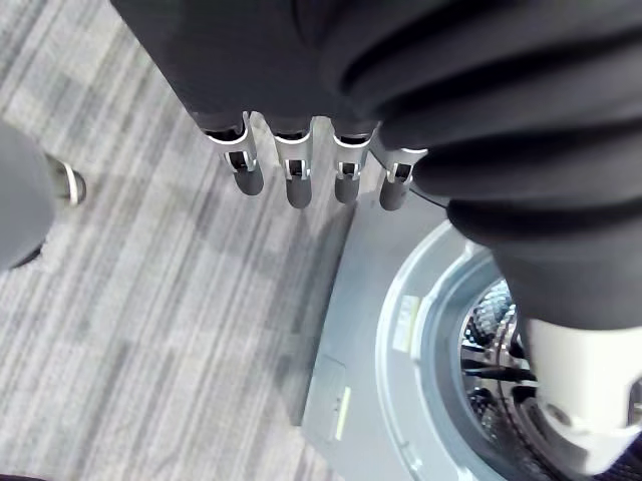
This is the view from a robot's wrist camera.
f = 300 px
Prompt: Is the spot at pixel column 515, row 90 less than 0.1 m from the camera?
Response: Yep

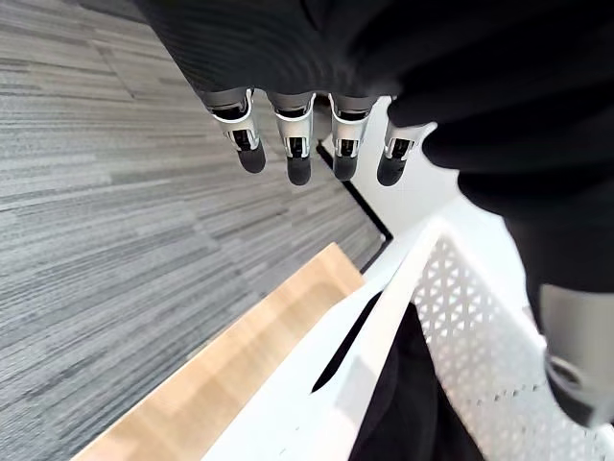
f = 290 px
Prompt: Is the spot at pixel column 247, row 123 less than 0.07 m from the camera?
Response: Nope

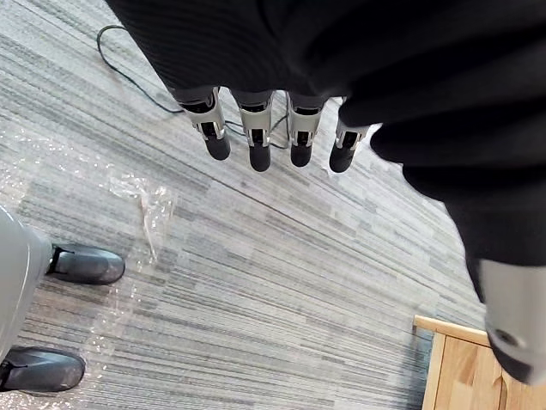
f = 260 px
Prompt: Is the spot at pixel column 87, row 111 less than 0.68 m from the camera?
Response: Yep

